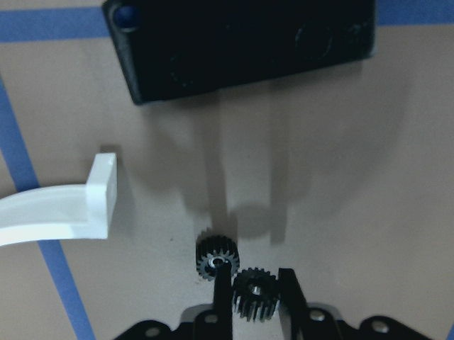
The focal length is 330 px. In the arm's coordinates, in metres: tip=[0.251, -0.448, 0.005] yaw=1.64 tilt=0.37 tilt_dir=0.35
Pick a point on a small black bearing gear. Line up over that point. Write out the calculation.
Small black bearing gear: at (256, 288)
Spot straight below the gripper: (254, 289)
Gap right in the picture ≈ -0.001 m
Gap up in the picture ≈ 0.012 m
Picture right, in the arm's axes = (cos(yaw), sin(yaw)) = (cos(1.64), sin(1.64)) = (-0.069, 0.998)
Picture up, in the arm's axes = (-sin(yaw), cos(yaw)) = (-0.998, -0.069)
Move = gap right × picture right + gap up × picture up = -0.001 × (-0.069, 0.998) + 0.012 × (-0.998, -0.069) = (-0.012, -0.002) m
Goal = tip + move = (0.251, -0.448) + (-0.012, -0.002) = (0.239, -0.450) m
Length of the move = √((-0.012)² + (-0.002)²) = 0.012 m
Lined up already (within 0.02 m)? 0.012 < 0.02, so yes
